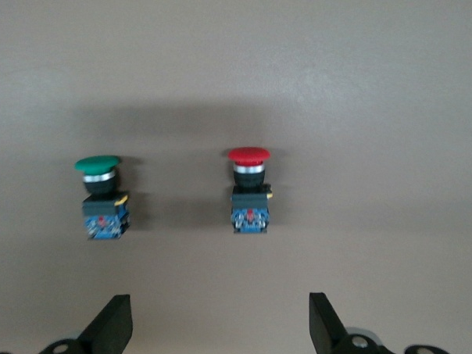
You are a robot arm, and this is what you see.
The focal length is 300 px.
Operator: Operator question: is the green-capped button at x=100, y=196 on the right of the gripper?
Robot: No
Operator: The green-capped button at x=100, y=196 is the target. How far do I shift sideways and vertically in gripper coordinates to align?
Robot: Left: 0.127 m / up: 0.036 m
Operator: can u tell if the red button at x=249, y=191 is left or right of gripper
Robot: Right
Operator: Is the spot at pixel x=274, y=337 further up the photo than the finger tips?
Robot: No
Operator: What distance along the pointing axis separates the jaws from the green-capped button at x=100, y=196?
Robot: 0.141 m
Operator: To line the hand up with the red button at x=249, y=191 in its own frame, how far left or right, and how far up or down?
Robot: Right: 0.021 m / up: 0.042 m
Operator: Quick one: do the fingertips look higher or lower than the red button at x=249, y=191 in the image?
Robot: Lower
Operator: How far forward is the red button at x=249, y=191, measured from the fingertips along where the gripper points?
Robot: 0.127 m
